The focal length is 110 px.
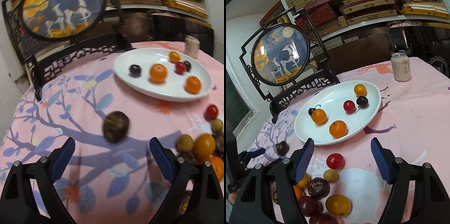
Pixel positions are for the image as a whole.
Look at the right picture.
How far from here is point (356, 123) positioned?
24.1cm

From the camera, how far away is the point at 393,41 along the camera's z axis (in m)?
0.716

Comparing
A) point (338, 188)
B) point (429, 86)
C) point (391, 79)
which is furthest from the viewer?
point (391, 79)

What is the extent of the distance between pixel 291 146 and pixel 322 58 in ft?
3.587

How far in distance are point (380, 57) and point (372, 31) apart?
1.052 ft

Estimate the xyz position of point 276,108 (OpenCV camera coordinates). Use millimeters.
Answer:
(-338, -19, 509)

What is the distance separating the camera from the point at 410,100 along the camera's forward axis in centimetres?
21.5

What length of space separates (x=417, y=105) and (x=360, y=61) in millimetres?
968

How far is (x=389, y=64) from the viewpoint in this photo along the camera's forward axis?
44.0 centimetres

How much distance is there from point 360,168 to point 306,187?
107mm

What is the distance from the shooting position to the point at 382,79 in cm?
35.8

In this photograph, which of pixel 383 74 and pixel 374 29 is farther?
pixel 374 29

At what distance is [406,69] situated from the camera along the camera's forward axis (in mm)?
264

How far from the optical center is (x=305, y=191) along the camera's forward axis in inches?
6.16

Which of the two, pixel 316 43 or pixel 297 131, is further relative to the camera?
pixel 316 43

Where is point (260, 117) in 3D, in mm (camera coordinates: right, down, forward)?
(-1019, 76, 1118)

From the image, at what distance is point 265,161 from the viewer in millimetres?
274

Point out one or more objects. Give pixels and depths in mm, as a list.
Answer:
- red tomato [335,161]: 168 mm
- drink can [400,68]: 270 mm
- black carved stand [280,55]: 382 mm
- white oval plate [303,131]: 281 mm
